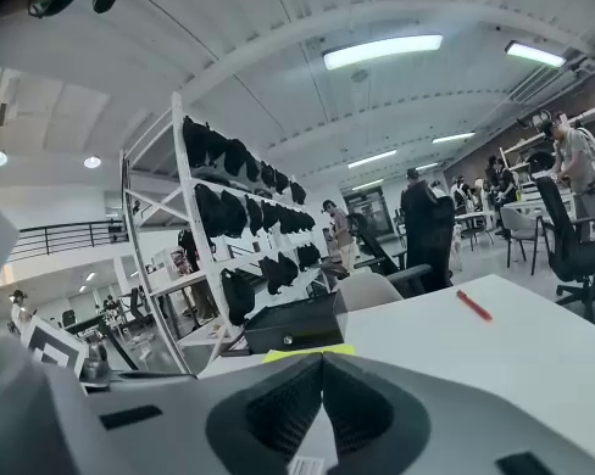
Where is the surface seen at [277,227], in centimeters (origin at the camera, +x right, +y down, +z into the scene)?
(-18.2, -9.5, 167.9)

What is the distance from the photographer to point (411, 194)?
0.962 metres

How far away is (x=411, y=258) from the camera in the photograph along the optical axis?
3.493 ft

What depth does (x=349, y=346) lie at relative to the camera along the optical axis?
0.964 ft

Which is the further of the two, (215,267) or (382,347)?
(215,267)

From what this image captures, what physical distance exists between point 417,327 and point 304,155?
3945 mm

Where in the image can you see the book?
(311,473)

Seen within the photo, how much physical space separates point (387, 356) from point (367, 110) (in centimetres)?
347.8

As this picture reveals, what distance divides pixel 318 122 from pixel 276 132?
70.3 centimetres

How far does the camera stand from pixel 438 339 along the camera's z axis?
0.736ft

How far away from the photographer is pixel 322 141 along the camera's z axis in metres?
3.377

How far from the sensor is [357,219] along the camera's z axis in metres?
1.380

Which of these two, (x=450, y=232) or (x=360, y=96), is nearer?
(x=450, y=232)

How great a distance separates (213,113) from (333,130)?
190.8 centimetres

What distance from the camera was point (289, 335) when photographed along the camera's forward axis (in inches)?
14.45

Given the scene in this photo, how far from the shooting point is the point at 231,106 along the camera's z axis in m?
2.006

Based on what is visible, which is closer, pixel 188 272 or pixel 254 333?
pixel 254 333

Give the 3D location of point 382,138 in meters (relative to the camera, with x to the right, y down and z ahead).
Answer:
(1.781, -2.236, 3.591)
